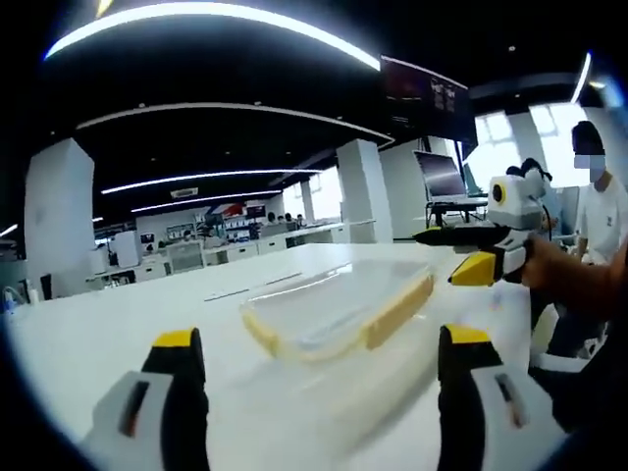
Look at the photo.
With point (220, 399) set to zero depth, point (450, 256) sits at 1.2 feet.
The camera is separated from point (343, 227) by 11.0 feet.
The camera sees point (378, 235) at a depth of 14.2 feet.
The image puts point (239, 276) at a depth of 2.2 feet.
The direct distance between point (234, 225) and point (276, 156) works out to 7.3 feet.
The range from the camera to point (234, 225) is 17.7 feet.
